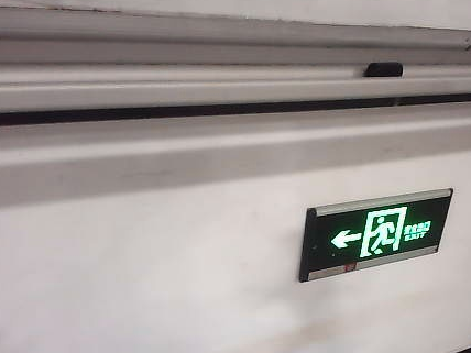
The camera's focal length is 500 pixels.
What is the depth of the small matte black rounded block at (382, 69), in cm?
47.4
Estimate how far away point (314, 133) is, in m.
0.865
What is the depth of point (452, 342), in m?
1.509
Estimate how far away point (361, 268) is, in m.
1.102
